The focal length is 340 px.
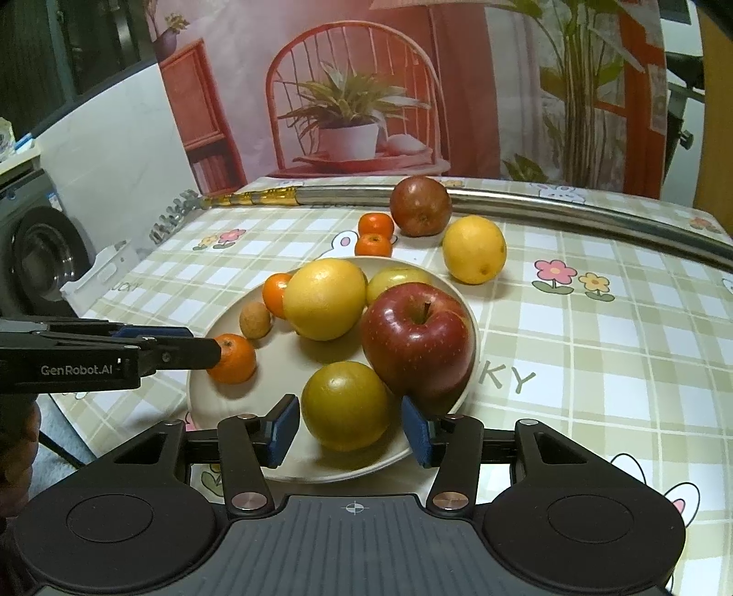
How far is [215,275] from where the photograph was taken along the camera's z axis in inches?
14.88

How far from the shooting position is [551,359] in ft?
0.663

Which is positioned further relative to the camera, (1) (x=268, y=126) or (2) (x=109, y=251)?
(2) (x=109, y=251)

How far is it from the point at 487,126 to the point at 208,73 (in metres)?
0.679

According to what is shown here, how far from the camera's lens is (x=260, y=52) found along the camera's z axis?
585 millimetres

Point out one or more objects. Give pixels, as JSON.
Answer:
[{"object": "dark round appliance", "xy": [41, 257]}]

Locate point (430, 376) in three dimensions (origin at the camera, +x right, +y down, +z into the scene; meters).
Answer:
(0.037, 0.026, 0.158)

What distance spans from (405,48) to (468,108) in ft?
0.581

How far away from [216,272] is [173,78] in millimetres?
746

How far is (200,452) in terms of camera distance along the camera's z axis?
0.083 metres

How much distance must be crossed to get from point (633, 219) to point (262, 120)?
0.788m

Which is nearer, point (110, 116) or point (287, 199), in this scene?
point (287, 199)

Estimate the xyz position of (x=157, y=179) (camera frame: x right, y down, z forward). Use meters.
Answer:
(-0.796, -0.581, 1.160)

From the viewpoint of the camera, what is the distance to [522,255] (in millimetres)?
295

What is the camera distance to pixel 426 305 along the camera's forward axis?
6.90 inches

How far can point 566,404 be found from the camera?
0.175m

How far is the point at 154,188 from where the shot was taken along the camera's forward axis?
3.861 ft

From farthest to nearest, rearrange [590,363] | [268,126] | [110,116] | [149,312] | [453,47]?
[110,116], [268,126], [453,47], [149,312], [590,363]
